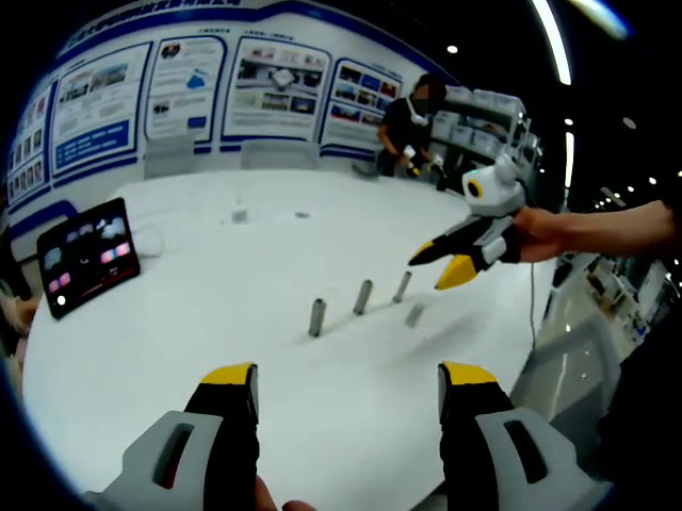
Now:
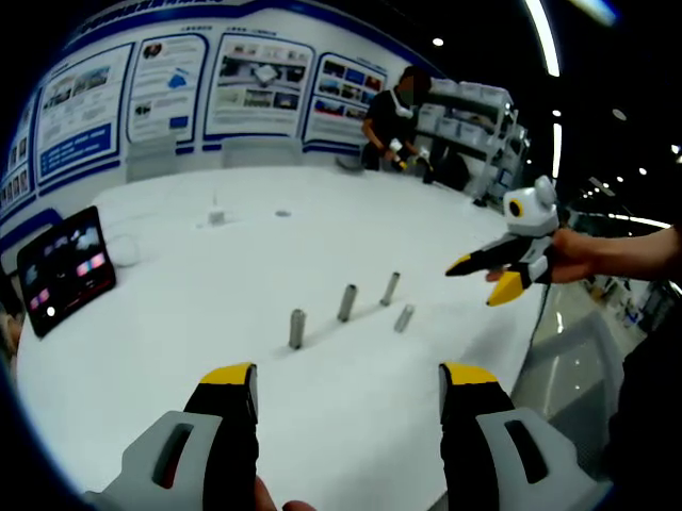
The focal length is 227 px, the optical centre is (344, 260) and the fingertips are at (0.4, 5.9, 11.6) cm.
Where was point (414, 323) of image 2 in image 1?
[424, 320]
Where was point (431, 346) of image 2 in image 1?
[440, 343]
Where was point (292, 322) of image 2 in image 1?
[313, 310]
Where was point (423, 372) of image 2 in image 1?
[432, 365]
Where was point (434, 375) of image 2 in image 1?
[436, 374]
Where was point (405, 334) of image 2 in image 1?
[416, 330]
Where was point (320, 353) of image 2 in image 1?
[335, 344]
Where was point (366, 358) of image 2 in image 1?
[378, 348]
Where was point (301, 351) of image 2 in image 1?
[319, 340]
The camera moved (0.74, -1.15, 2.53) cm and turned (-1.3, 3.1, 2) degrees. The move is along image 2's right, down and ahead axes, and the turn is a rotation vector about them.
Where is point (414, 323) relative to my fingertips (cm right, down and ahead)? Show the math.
Match in image 1: (424, 320)
Lens distortion: small
Corrected for the turn = (424, 320) rotated by (1.3, -3.1, -2) degrees = (412, 311)
Shift in y = 311 - 323 = -12 px
Pixels from centre = 311 - 260 = 51 px
Depth = (focal length × move down - pixels from centre × move ahead) / shift = (227 × (-1.15) - 51 × 2.53) / (-12) = (-261.05 - 129.03) / (-12) = -390.08 / (-12) = 32.5 cm
Right of the camera ≈ 10.6 cm
Down from the camera ≈ 9.5 cm
From the fingertips = (right, down, depth) - fingertips = (10.6, 9.5, 32.5) - (0.4, 5.9, 11.6) = (10.2, 3.6, 20.9) cm
Between the fingers? no
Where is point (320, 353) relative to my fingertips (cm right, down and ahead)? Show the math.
Match in image 1: (335, 344)
Lens distortion: too large to triangulate
Estimated depth ≈ 24.6 cm
Right of the camera ≈ -2.8 cm
Down from the camera ≈ 10.8 cm
From the fingertips = (right, down, depth) - fingertips = (-2.8, 10.8, 24.6) - (0.4, 5.9, 11.6) = (-3.2, 4.9, 13.0) cm
Between the fingers? no
